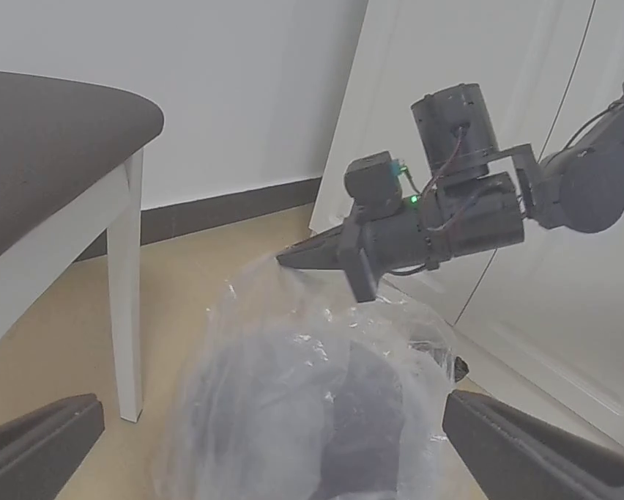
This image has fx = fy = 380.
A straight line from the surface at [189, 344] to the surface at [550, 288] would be 61.8 cm long.
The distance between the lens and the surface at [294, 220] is 110.2 cm.
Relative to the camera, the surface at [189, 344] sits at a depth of 63.5 cm.
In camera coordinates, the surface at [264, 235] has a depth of 99.5 cm.
